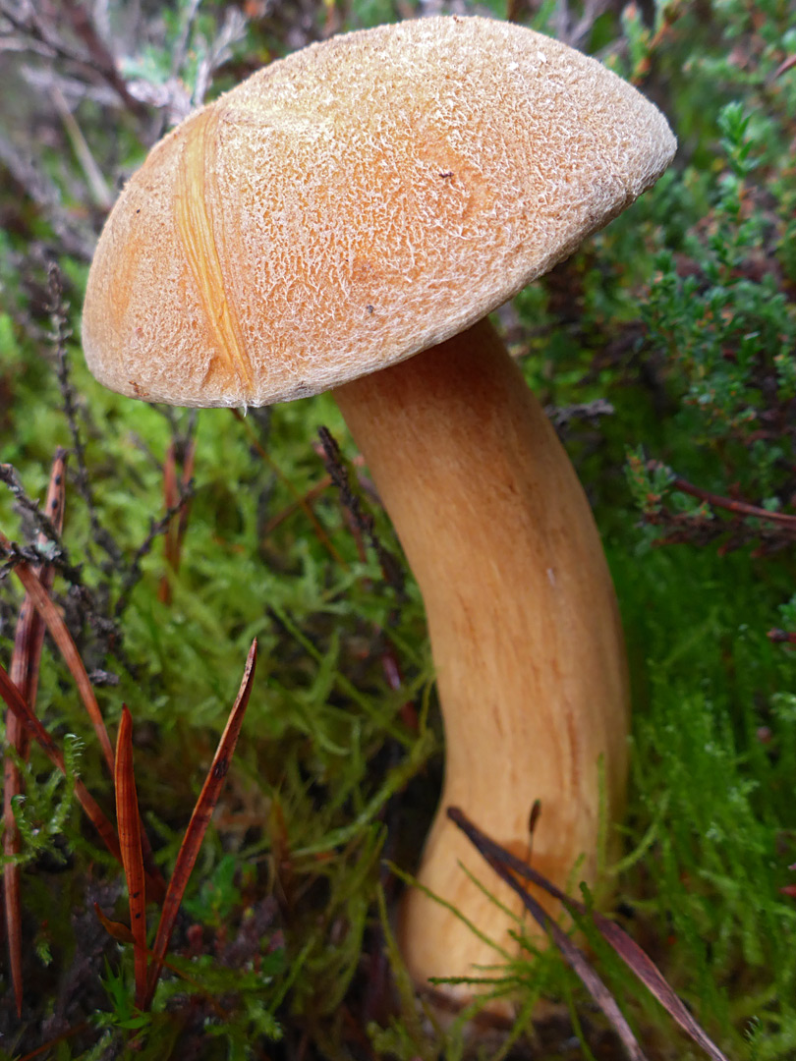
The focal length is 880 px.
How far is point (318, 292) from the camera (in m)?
0.098
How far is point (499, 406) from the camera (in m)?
0.125
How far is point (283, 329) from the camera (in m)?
0.099
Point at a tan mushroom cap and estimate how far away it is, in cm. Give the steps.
Pixel: (359, 208)
Endpoints: (83, 331), (635, 89)
Size in the image = sqrt((635 - 83)^2 + (331 - 89)^2) = 603 px
Real size ≈ 6.9 cm
Depth = focal length * real size / size in the image = 880 * 6.9 / 603 = 10.1 cm
